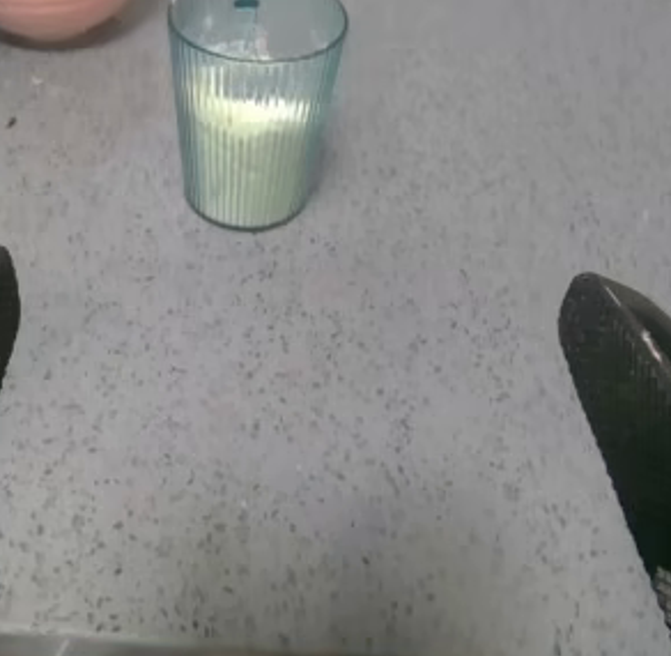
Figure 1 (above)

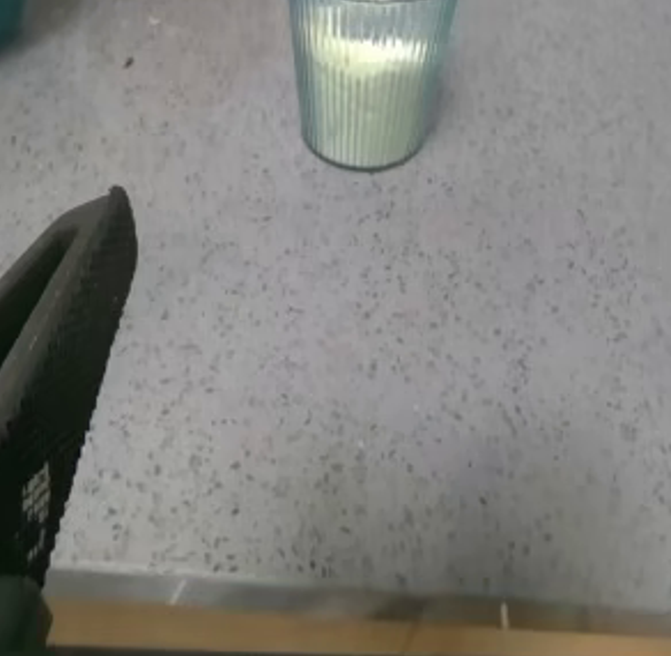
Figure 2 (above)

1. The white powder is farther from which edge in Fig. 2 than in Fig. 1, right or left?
left
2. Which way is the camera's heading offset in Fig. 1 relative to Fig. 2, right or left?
right
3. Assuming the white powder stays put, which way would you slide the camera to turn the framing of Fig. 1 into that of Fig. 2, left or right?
left
